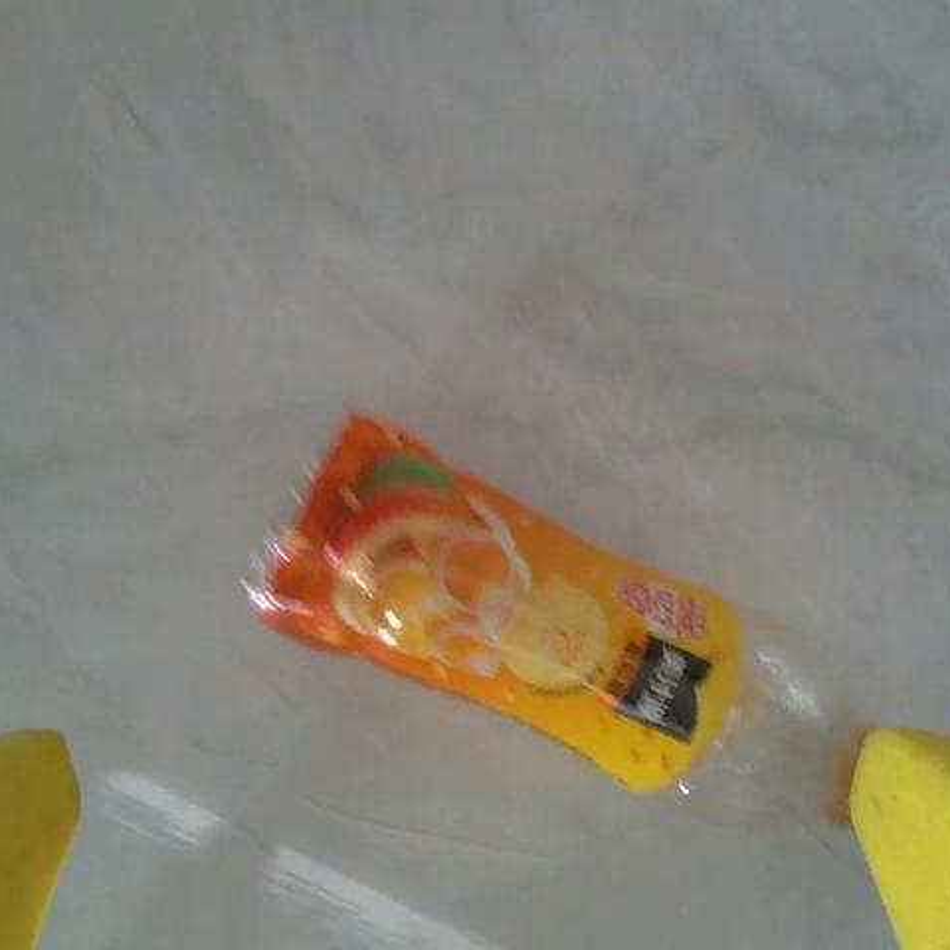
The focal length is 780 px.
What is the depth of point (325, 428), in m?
0.26
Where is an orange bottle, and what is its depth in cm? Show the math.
Position in the image: (499, 624)
Edges: (528, 723), (612, 555)
Span in pixels = √((612 - 528)² + (723 - 555)²) = 188 px
True span ≈ 5.1 cm
Depth = focal length × true span / span in pixels = 780 × 5.1 / 188 = 21.2 cm
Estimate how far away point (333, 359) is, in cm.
25.9
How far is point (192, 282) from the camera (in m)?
0.26
